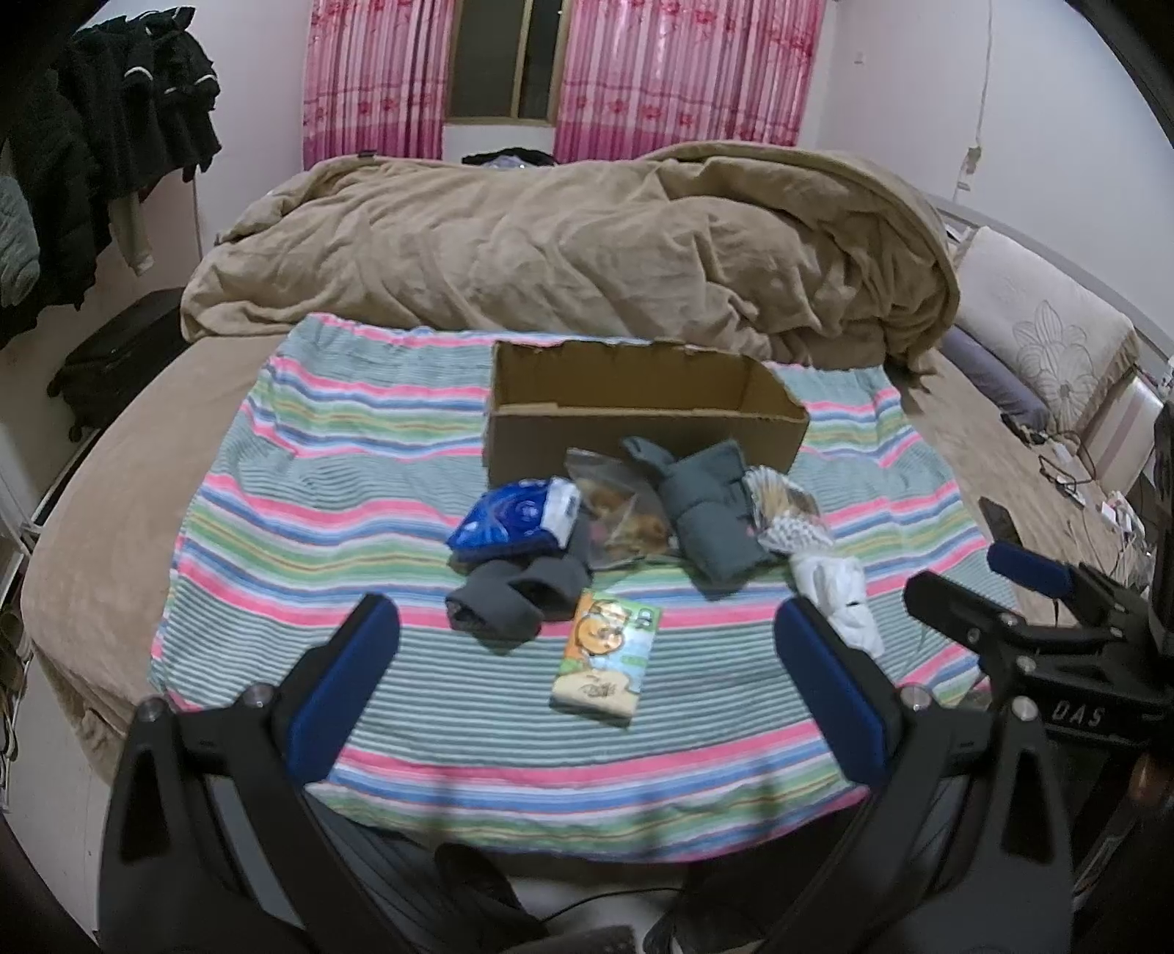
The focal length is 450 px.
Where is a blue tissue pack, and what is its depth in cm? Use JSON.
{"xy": [513, 518], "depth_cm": 26.0}
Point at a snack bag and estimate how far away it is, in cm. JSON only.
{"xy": [624, 518], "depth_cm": 28.6}
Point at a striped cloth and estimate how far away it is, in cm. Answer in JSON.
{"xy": [330, 470], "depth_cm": 32.0}
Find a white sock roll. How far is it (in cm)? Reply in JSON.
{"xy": [841, 590], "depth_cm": 26.3}
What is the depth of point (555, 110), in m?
2.077
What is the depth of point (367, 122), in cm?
182.9
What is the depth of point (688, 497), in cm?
29.2
